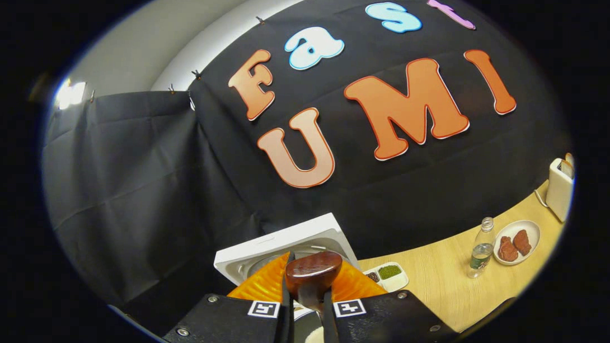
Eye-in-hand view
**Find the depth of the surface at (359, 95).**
About 53.7 centimetres.

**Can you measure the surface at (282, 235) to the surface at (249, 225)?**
About 71.9 centimetres.

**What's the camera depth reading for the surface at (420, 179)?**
About 53.5 centimetres.

